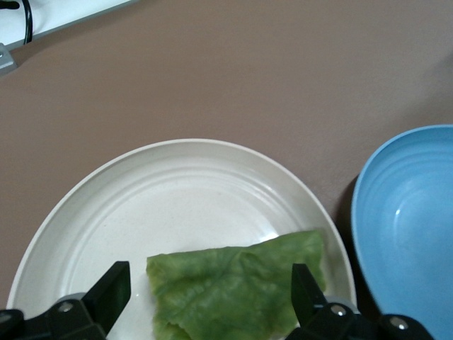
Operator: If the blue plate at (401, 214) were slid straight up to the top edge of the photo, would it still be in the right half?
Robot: Yes.
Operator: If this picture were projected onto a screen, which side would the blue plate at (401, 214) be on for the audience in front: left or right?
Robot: Right.
